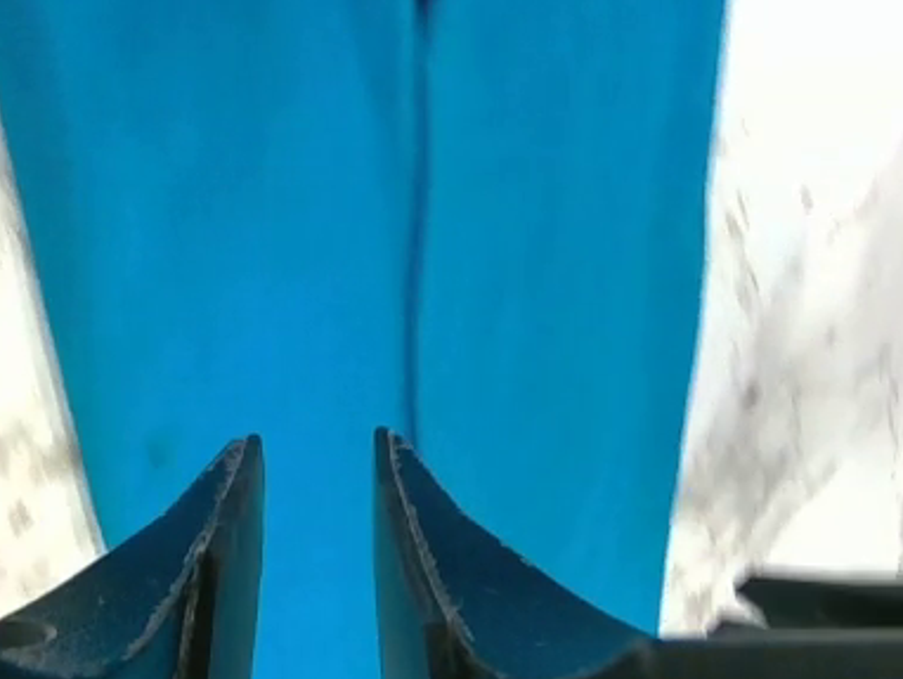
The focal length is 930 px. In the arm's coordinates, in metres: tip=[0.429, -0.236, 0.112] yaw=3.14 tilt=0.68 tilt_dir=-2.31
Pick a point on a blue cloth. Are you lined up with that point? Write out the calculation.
Blue cloth: pixel (353, 41)
Where the gripper would land if lowered straight down: (128, 284)
Offset right in the image ≈ 0.061 m
Offset up in the image ≈ 0.054 m
Image right, in the arm's axes = (cos(yaw), sin(yaw)) = (cos(3.14), sin(3.14)) = (-1.000, 0.002)
Image up, in the arm's axes = (-sin(yaw), cos(yaw)) = (-0.002, -1.000)
Move = offset right * image right + offset up * image up = 0.061 * (-1.000, 0.002) + 0.054 * (-0.002, -1.000) = (-0.061, -0.054) m
New position = tip + move = (0.429, -0.236) + (-0.061, -0.054) = (0.368, -0.290) m
Distance to move = sqrt((-0.061)^2 + (-0.054)^2) = 0.081 m
Lined up (within 0.02 m)? 0.081 >= 0.02, so no
